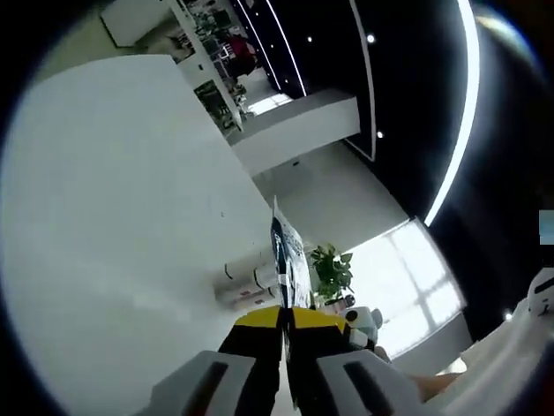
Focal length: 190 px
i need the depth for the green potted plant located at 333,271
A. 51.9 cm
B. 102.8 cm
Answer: B.
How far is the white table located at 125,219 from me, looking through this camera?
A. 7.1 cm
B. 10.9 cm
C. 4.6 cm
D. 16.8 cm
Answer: D.
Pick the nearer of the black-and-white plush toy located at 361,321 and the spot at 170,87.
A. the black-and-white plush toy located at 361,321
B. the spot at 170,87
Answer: A.
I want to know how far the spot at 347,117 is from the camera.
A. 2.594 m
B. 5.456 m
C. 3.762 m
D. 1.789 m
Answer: A.
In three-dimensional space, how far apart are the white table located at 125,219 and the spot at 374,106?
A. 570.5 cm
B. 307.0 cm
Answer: B.
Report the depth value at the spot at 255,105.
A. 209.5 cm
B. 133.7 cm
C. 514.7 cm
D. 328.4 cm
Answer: C.
